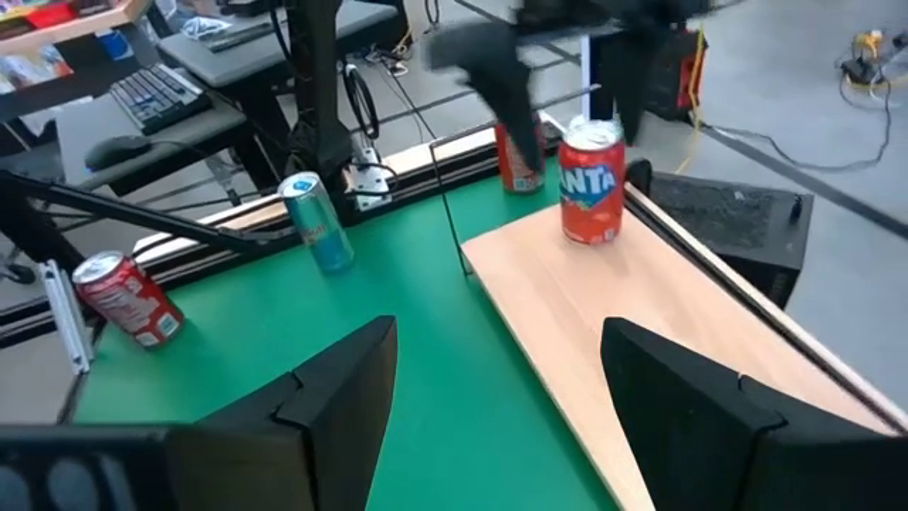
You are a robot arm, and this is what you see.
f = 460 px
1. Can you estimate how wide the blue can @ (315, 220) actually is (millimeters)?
51
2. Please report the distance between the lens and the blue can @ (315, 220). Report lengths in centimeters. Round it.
57
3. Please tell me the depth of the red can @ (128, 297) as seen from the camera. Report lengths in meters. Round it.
0.54
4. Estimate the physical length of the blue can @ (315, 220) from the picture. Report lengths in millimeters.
140
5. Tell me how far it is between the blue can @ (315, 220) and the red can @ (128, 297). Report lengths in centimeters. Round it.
23
